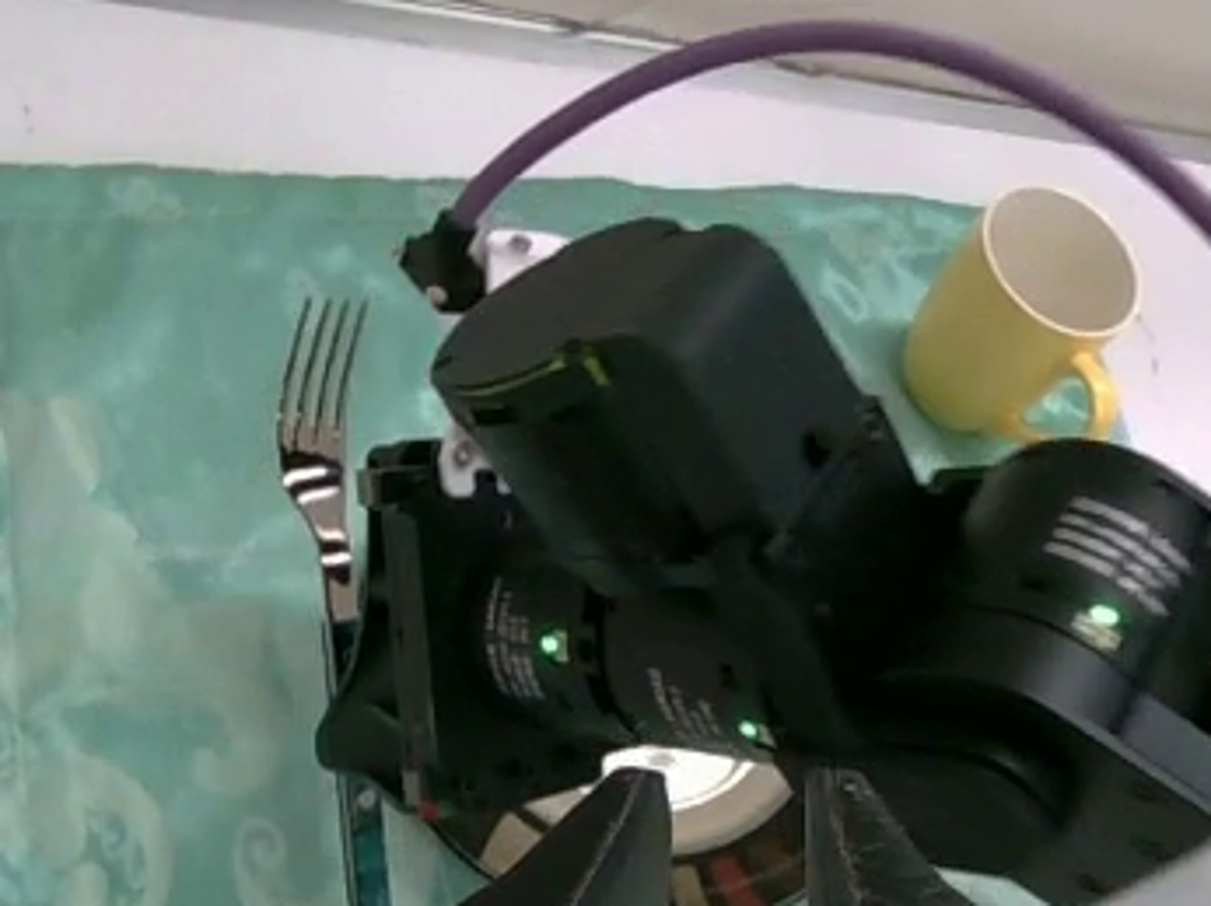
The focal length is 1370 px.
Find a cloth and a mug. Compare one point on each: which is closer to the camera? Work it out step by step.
Cloth: at (131, 876), depth ≈ 45.1 cm
Mug: at (1034, 292), depth ≈ 63.3 cm
Comparison: 45.1 < 63.3
Closer: cloth
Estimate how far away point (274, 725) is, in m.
0.486
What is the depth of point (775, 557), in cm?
25.4
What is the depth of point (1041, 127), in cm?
78.6
